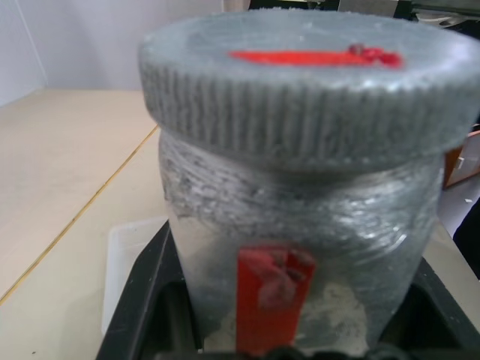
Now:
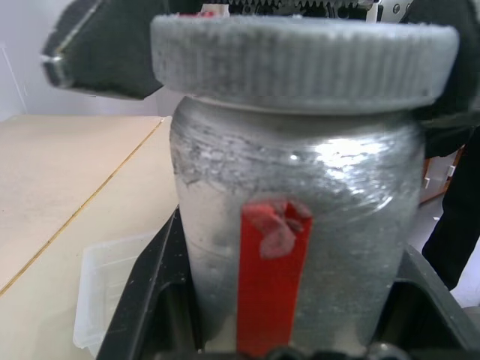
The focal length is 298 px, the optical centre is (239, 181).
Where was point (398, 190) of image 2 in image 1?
moved
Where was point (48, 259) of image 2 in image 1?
[73, 238]
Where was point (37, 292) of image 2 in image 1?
[64, 272]
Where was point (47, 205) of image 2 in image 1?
[71, 182]
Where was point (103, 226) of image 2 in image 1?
[127, 204]
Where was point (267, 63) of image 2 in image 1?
moved
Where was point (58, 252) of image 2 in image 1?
[83, 231]
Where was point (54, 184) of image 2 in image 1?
[77, 159]
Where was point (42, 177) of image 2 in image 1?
[65, 152]
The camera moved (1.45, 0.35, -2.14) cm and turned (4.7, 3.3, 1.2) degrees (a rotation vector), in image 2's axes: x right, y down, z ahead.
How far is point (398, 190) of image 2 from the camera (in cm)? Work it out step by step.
Same point in image 1: it moved, so can't triangulate
Depth ≈ 5.6 cm
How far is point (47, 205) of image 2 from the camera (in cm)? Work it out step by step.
Same point in image 1: (71, 182)
Lens distortion: small
Without the rotation = (71, 182) rotated by (-4.7, -3.3, -1.2) degrees = (47, 211)
Shift in y = 211 - 205 = 6 px, too small to triangulate
Depth ≈ 35.9 cm
